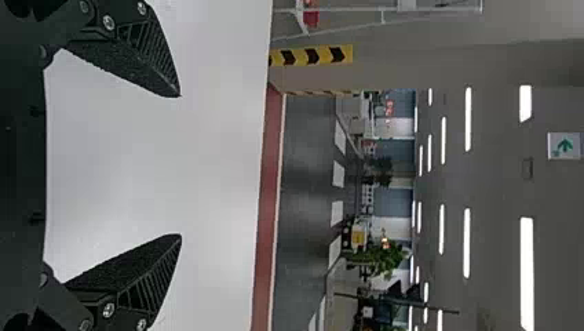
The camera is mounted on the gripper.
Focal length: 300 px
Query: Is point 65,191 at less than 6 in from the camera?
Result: No
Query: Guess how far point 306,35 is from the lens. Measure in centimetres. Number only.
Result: 218.5
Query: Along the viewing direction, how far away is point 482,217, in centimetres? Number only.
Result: 511.4
